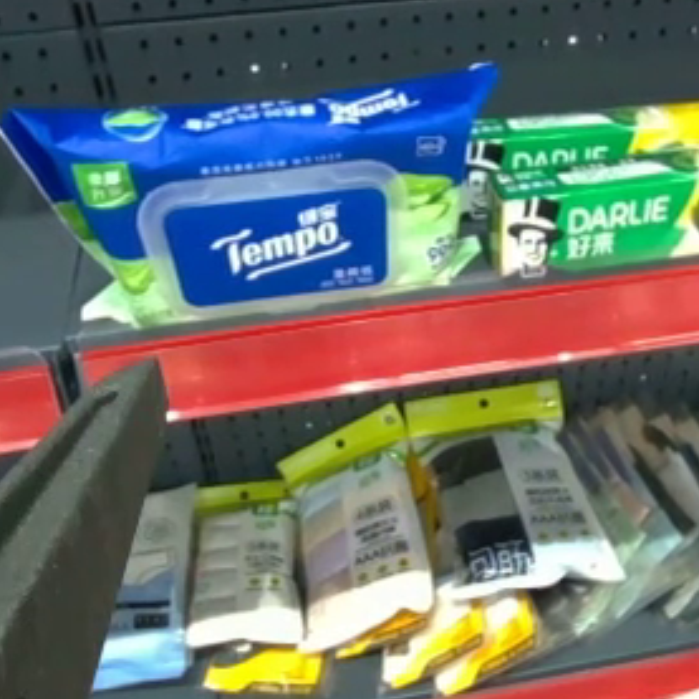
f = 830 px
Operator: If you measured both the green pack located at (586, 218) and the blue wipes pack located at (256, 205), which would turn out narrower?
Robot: The green pack
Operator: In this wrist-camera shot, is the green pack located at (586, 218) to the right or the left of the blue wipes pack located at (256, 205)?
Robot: Right
